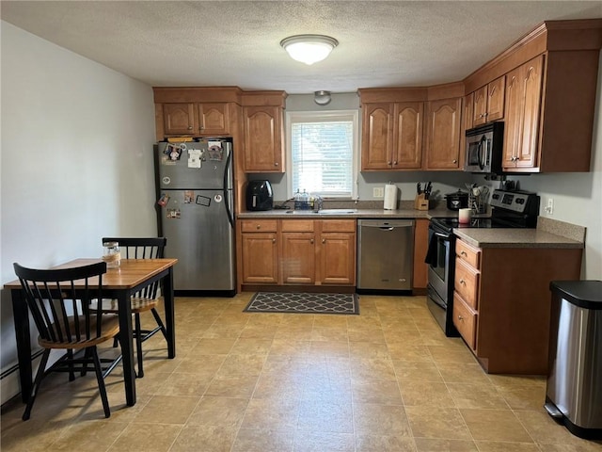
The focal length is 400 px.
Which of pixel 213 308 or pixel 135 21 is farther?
pixel 213 308

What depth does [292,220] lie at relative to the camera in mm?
4379

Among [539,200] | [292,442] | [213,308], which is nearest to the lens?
[292,442]

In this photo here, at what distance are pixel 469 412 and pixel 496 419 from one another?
0.13 meters

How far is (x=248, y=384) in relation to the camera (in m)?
2.59

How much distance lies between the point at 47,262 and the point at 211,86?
7.80ft

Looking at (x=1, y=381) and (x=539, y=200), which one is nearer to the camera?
(x=1, y=381)

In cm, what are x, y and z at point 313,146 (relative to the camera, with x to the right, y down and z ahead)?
(15, -95, 484)

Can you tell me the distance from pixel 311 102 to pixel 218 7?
2661mm

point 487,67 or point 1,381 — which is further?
point 487,67

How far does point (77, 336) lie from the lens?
2264 mm

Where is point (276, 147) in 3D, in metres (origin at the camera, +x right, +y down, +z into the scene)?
(-0.28, -0.89, 4.55)

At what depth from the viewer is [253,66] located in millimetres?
3395

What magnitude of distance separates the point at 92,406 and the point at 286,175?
3.19 m

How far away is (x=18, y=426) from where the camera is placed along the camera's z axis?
218cm

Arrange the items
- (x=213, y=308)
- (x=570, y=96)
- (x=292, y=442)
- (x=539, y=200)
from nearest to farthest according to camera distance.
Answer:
(x=292, y=442) < (x=570, y=96) < (x=539, y=200) < (x=213, y=308)

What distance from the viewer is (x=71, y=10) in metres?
2.19

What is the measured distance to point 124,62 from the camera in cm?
325

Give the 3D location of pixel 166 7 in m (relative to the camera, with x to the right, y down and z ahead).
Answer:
(-0.72, -1.17, 2.15)

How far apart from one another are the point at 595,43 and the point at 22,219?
3.64 meters

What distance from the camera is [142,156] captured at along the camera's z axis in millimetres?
4035

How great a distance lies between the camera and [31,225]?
8.32 ft

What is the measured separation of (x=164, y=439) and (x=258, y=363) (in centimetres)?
92
